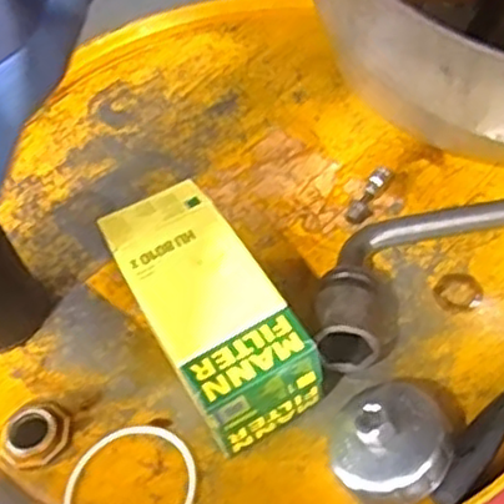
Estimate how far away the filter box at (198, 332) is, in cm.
55.3
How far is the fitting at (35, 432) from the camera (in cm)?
54.1
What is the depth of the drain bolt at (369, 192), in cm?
64.4
